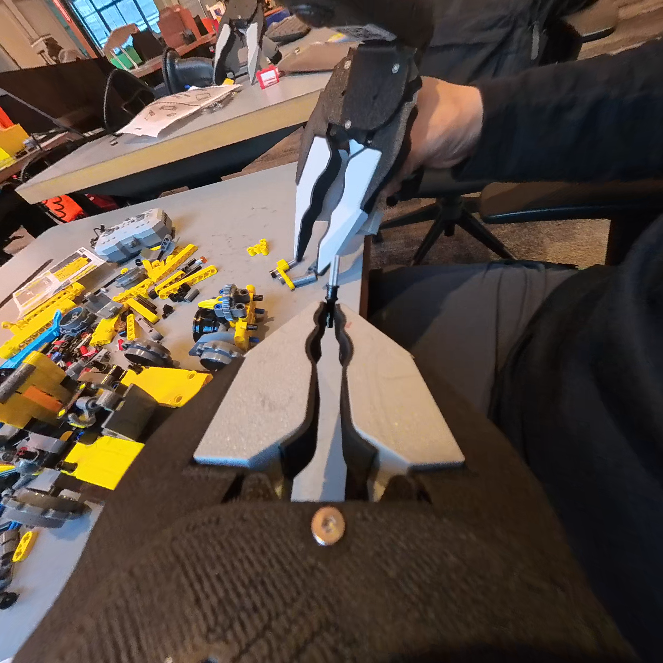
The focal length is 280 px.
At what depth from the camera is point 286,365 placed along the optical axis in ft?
0.30

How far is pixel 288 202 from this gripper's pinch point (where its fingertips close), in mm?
293

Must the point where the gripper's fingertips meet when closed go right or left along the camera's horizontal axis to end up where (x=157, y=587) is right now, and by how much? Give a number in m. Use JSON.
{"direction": "left", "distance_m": 0.026}

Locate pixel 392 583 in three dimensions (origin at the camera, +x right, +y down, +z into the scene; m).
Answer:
(0.009, 0.039, 0.043)

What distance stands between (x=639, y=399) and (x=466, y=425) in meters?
0.11

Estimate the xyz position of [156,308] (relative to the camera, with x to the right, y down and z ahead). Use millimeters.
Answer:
(-199, -27, 317)

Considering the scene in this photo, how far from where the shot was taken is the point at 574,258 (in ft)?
3.30

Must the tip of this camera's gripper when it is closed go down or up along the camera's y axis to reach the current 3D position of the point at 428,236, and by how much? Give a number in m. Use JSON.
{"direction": "up", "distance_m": 0.352}

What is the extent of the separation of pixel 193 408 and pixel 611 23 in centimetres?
105.7

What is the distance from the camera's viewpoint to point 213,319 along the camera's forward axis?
0.23 m

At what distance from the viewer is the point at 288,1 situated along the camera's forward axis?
144 millimetres

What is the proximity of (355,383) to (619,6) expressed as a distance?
431.0 cm

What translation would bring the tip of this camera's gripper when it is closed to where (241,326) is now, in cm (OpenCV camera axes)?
(-6.8, 1.1, 6.0)

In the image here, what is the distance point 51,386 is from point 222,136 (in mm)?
445

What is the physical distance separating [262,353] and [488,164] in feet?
0.93

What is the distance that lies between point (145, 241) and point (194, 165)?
225mm

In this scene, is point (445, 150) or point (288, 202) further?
point (288, 202)

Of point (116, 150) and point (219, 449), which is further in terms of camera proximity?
point (116, 150)

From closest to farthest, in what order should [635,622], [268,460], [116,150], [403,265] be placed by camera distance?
[268,460] < [635,622] < [116,150] < [403,265]

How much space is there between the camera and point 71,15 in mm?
4233

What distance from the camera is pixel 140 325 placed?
0.29 m

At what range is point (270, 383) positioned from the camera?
0.09m

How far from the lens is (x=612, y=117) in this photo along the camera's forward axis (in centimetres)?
22.0

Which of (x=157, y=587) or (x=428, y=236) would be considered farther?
(x=428, y=236)

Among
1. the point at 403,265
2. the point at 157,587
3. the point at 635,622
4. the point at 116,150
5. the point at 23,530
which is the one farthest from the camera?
the point at 403,265

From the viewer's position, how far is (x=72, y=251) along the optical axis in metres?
0.51

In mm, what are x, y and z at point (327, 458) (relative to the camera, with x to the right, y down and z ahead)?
(-3, 76, 166)
